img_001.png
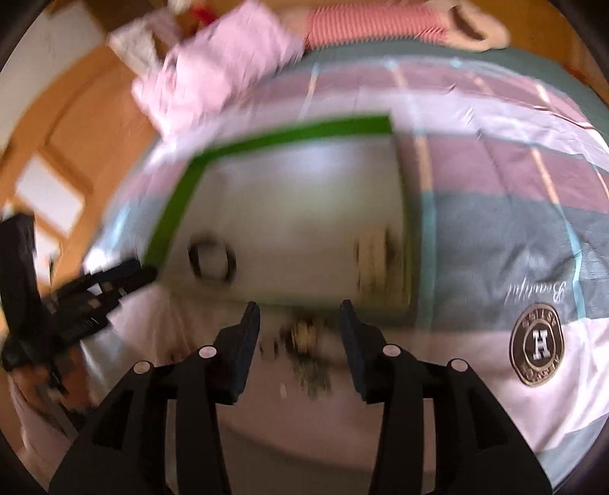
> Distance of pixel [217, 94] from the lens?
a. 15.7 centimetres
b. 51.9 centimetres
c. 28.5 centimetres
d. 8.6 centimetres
b
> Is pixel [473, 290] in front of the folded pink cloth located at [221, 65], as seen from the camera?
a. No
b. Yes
b
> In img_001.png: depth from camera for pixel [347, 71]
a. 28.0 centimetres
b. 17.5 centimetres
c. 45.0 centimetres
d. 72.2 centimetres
c
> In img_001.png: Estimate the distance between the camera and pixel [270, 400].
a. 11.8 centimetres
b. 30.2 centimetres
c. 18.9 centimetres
c
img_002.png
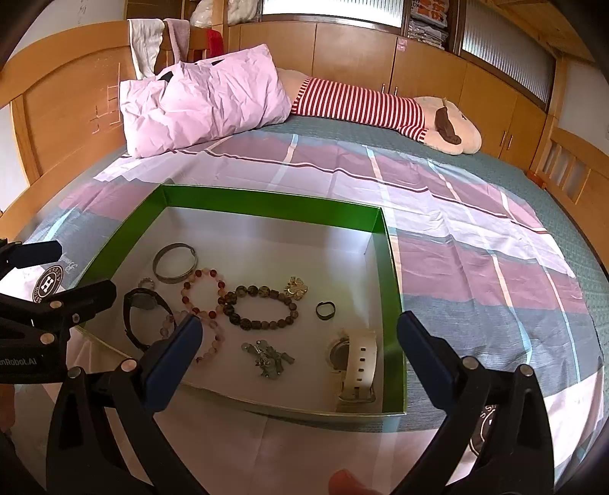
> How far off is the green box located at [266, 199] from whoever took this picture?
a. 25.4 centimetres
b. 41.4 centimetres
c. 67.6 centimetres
a
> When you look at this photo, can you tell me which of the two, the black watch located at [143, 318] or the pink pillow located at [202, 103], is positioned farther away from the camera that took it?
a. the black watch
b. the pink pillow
b
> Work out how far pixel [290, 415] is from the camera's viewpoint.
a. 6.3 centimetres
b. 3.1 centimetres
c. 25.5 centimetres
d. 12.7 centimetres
d
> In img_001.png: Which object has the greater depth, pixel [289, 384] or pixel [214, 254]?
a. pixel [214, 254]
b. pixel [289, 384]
a
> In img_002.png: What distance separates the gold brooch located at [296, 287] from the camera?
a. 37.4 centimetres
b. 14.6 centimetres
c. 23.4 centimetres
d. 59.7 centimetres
c
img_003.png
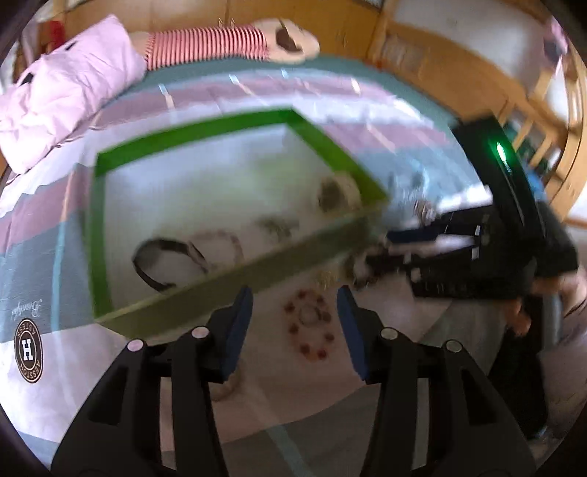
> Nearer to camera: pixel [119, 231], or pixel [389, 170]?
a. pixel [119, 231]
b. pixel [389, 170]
a
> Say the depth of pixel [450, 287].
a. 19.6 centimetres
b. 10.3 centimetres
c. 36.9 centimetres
b
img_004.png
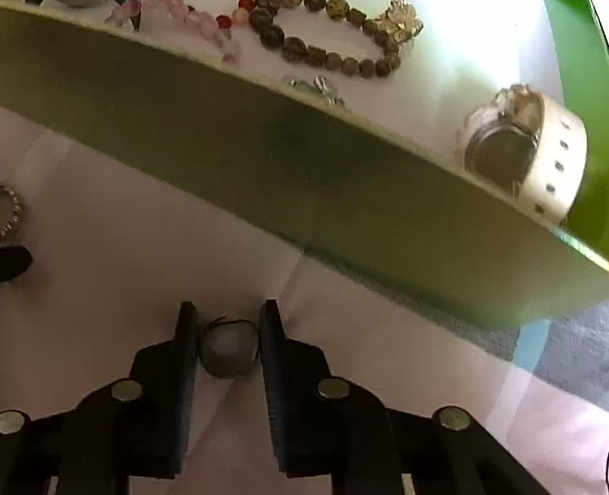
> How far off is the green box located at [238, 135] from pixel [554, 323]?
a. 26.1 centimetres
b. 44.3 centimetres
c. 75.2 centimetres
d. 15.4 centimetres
d
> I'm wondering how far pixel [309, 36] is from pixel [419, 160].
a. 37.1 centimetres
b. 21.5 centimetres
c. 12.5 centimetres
c
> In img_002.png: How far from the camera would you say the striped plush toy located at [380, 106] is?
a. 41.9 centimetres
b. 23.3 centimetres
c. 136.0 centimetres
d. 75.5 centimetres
d
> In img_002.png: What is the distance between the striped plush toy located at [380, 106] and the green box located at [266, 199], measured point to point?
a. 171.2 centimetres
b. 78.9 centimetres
b
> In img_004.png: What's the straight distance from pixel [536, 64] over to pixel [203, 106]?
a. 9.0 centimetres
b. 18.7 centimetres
b
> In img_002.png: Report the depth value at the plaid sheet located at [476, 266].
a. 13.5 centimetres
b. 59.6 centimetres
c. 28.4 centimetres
c
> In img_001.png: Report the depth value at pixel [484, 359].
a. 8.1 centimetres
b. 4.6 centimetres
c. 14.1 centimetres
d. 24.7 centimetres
c
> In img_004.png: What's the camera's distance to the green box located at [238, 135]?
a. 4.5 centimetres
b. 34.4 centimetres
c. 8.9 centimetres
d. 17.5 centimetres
c
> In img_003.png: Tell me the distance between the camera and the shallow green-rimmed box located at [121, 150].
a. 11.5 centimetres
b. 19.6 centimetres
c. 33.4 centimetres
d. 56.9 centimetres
b
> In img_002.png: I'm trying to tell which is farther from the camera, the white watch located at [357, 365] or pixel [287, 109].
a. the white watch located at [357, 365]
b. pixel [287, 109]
b
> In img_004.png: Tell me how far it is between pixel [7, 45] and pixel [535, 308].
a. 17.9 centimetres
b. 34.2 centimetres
a
